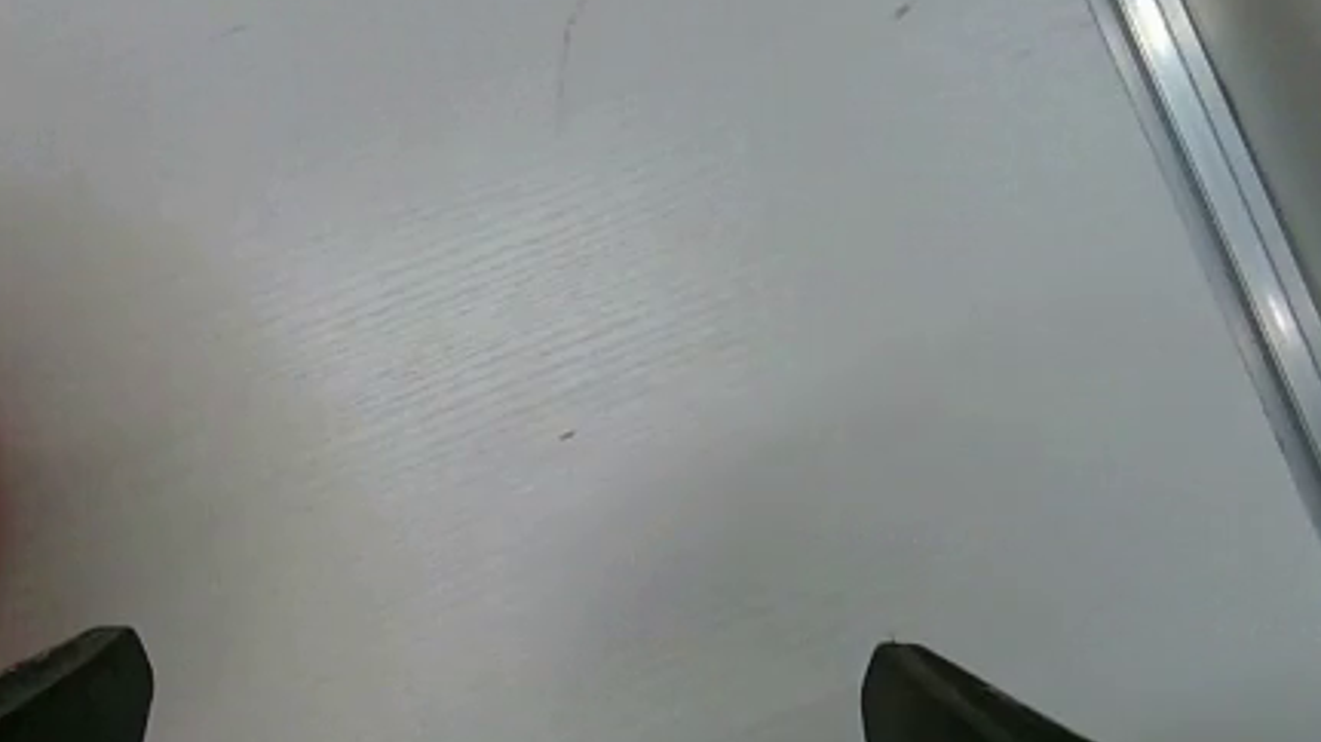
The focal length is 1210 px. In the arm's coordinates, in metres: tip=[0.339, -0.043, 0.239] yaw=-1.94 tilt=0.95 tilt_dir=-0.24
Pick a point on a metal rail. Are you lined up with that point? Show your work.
Metal rail: at (1288, 363)
Spot straight below the gripper: (659, 624)
Error right in the picture: about 0.182 m
Error up in the picture: about 0.078 m
Picture right, in the arm's axes = (cos(yaw), sin(yaw)) = (cos(-1.94), sin(-1.94)) = (-0.361, -0.933)
Picture up, in the arm's axes = (-sin(yaw), cos(yaw)) = (0.933, -0.361)
Move = error right * picture right + error up * picture up = 0.182 * (-0.361, -0.933) + 0.078 * (0.933, -0.361) = (0.007, -0.198) m
Goal = tip + move = (0.339, -0.043) + (0.007, -0.198) = (0.346, -0.241) m
Distance to move = sqrt(0.007^2 + (-0.198)^2) = 0.198 m
Lined up (within 0.02 m)? 0.198 >= 0.02, so no
